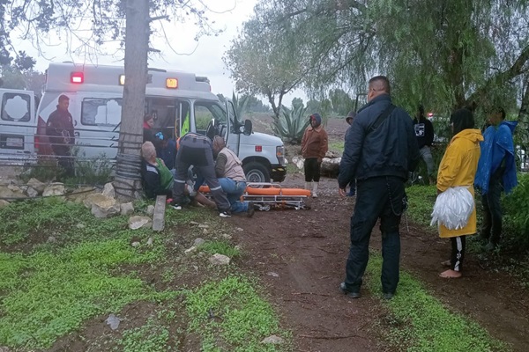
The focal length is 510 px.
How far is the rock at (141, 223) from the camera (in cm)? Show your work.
Opposite edges: (127, 223), (151, 220)
True span: about 31.3 cm
Span in the image = sqrt((151 - 127)^2 + (223 - 220)^2) = 24 px
Depth = focal length * true span / span in the image = 510 * 31.3 / 24 = 665.1 cm
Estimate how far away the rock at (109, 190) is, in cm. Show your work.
Opposite edges: (110, 182), (110, 197)
True span: about 23.3 cm
Span in the image = 197 - 182 = 15 px
Depth = focal length * true span / span in the image = 510 * 23.3 / 15 = 792.2 cm
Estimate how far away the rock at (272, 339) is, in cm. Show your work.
Opposite edges: (261, 341), (283, 341)
True span: about 17.2 cm
Span in the image = 283 - 261 = 22 px
Depth = focal length * true span / span in the image = 510 * 17.2 / 22 = 398.7 cm
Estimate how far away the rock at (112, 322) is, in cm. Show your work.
Opposite edges: (107, 317), (118, 326)
True span: about 12.5 cm
Span in the image = sqrt((118 - 107)^2 + (326 - 317)^2) = 14 px
Depth = focal length * true span / span in the image = 510 * 12.5 / 14 = 455.4 cm
